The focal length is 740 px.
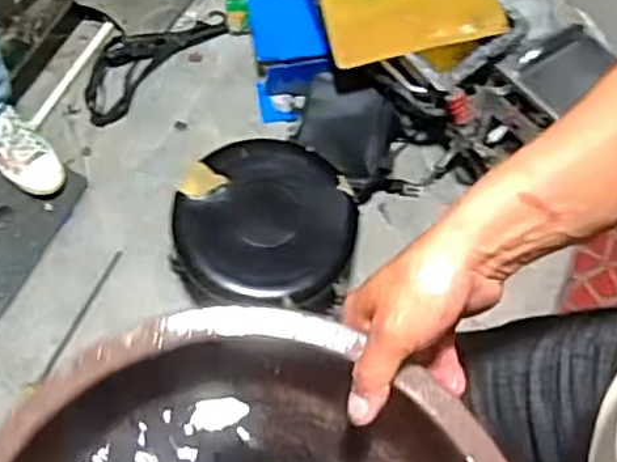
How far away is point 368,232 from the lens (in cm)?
150.8

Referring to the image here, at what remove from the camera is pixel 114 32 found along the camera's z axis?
63.18 inches

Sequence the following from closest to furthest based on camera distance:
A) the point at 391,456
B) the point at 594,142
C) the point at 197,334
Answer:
1. the point at 594,142
2. the point at 197,334
3. the point at 391,456

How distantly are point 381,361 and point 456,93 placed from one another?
98.4 centimetres

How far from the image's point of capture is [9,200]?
55.59 inches

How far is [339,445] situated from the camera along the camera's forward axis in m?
0.573

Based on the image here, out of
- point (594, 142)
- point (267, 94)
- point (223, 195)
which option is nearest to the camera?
point (594, 142)

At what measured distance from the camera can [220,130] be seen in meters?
1.560

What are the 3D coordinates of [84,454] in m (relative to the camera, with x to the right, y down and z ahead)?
(-0.167, 0.166, 0.542)

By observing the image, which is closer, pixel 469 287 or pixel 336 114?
pixel 469 287

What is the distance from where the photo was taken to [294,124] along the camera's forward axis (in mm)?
1524

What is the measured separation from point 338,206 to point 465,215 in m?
0.800

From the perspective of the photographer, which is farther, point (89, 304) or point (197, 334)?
point (89, 304)

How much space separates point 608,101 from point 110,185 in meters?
1.184

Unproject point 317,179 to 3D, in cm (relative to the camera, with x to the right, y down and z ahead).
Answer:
(1.2, -8.9, 128.0)

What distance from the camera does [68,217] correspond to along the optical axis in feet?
4.654

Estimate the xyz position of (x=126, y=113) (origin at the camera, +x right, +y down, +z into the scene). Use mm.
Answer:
(-388, -251, 1537)

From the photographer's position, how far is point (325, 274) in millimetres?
1206

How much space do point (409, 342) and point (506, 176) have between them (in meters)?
0.118

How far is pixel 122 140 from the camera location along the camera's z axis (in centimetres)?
152.2

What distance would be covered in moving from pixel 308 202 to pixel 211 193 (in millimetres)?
165

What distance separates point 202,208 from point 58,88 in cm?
51.2

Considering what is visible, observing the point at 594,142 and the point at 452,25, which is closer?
the point at 594,142
